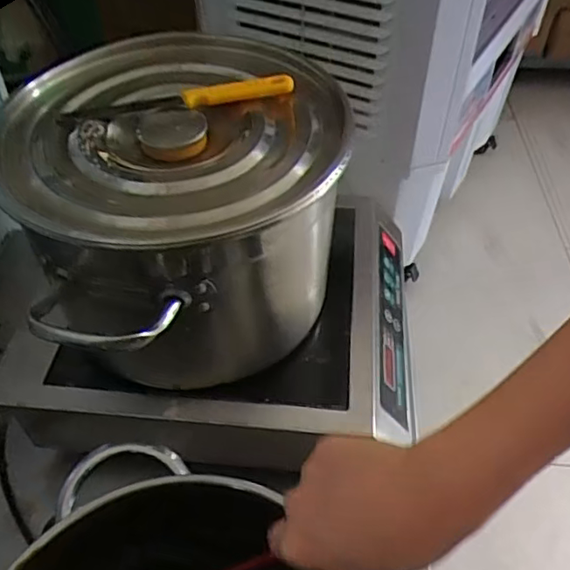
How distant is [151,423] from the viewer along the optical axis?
0.57m

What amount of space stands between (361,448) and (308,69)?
1.279ft

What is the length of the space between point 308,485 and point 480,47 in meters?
1.01

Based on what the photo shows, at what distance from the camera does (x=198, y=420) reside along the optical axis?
0.56 m

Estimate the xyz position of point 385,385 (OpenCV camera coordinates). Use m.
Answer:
(0.103, 0.104, 0.607)

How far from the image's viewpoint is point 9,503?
625 millimetres

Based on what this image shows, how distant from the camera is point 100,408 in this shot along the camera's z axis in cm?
56.9

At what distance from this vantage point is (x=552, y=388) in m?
0.31

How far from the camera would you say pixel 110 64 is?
57.5 cm

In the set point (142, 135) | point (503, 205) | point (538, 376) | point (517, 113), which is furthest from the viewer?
point (517, 113)

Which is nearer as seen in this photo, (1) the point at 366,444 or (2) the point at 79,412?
(1) the point at 366,444

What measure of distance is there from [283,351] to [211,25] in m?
0.73

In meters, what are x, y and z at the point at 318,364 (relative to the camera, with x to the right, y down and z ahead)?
(0.034, 0.081, 0.599)

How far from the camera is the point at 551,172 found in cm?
170.6

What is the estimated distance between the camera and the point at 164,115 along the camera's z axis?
532mm

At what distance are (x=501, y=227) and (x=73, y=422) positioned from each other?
1184 mm

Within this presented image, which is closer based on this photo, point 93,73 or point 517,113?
point 93,73

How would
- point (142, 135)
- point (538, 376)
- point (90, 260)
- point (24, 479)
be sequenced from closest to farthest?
point (538, 376), point (90, 260), point (142, 135), point (24, 479)

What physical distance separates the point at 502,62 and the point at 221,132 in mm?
962

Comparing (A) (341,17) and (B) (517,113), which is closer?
(A) (341,17)

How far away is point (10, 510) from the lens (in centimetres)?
62.0

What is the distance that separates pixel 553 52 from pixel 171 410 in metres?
1.79

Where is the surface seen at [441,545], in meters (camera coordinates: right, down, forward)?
(0.080, 0.133, 0.301)
